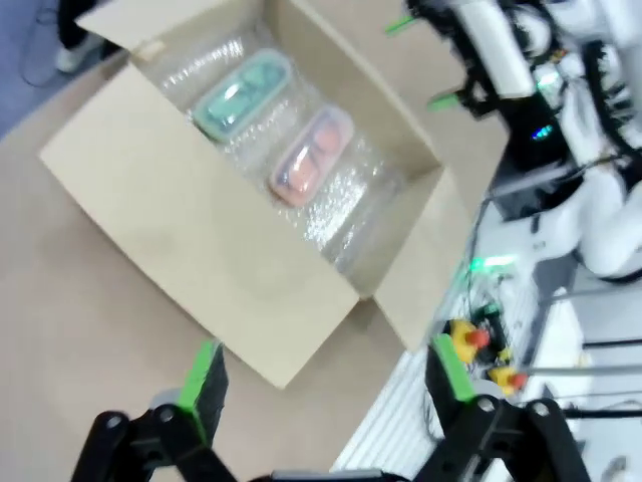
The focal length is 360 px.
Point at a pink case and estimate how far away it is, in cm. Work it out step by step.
Location: (299, 175)
Endpoints: (294, 143), (331, 167)
Apparent size = √((331 - 294)² + (167 - 143)²) = 44 px
True size ≈ 6.2 cm
Distance = focal length × true size / apparent size = 360 × 6.2 / 44 = 50.7 cm
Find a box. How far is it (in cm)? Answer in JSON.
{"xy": [138, 168], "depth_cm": 30.2}
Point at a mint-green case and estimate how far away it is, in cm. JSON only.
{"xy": [228, 107], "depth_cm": 42.0}
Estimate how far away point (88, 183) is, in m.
0.284
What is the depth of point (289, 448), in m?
0.415
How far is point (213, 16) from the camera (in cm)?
36.8
